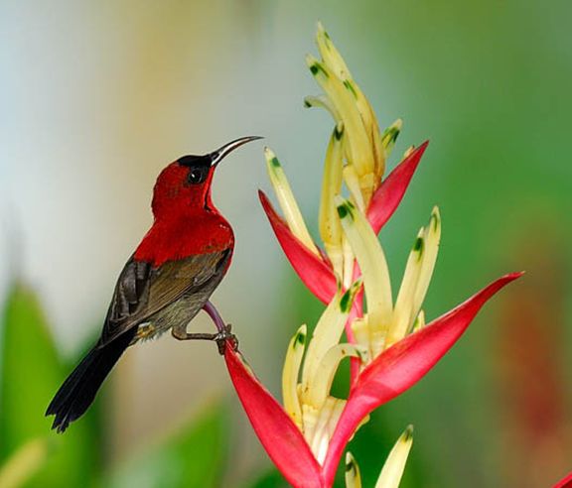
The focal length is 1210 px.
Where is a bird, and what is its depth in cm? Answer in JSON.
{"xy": [161, 279], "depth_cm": 35.3}
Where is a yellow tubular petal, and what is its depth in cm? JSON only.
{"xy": [357, 94], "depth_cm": 32.6}
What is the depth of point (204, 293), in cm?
35.7
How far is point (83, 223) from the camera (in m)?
0.36
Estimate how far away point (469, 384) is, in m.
0.37
